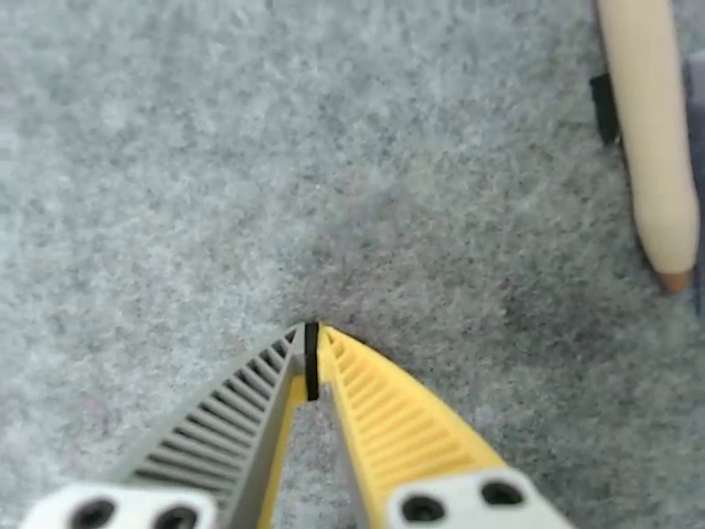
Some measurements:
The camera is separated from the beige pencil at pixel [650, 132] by 0.092m.
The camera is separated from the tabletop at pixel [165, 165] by 0.096m.
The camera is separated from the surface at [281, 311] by 0.107m.
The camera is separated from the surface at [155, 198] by 0.098m.
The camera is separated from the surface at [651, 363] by 0.114m.
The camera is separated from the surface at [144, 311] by 0.106m.
